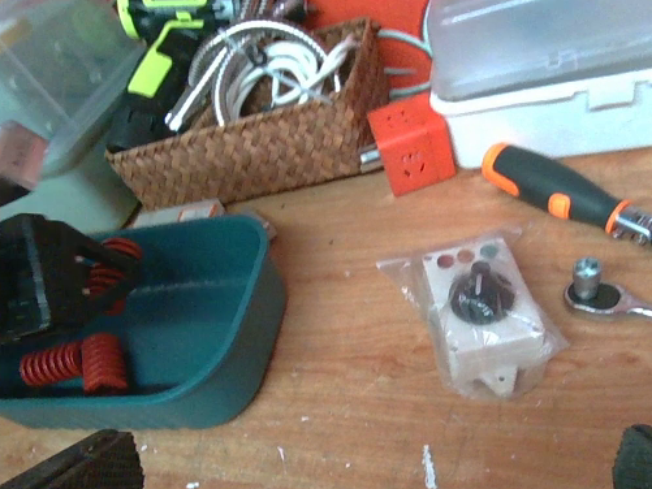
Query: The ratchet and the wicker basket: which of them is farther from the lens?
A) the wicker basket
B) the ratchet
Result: A
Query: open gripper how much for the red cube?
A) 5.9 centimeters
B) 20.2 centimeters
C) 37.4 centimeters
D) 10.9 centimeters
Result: A
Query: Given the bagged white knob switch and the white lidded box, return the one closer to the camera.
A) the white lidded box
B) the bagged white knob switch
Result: B
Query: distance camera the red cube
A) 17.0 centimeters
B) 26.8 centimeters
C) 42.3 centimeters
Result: C
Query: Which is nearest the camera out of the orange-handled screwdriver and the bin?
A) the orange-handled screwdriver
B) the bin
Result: A
